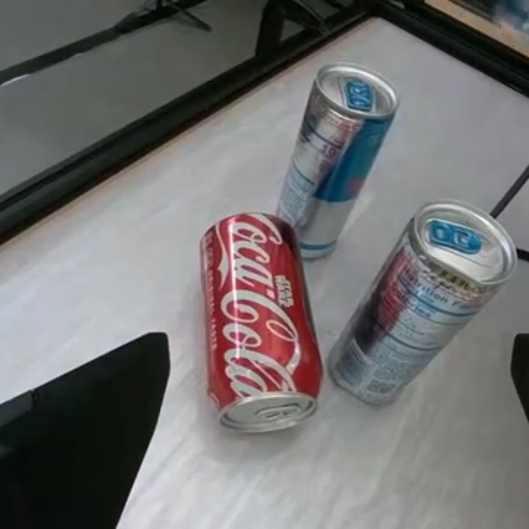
Q: Please work out how wide the Coke can located at (257, 324) is. Answer in a sentence.
A: To fit around the Coke can located at (257, 324), the fingers should spread 5.7 centimeters.
Q: Give an estimate of the overall length of the Coke can located at (257, 324). Answer in a sentence.
A: End to end, the Coke can located at (257, 324) spans about 12.7 centimeters.
Q: Range to the Coke can located at (257, 324)? Answer in a sentence.
A: In this image, the depth of the Coke can located at (257, 324) is roughly 25.0 centimeters.
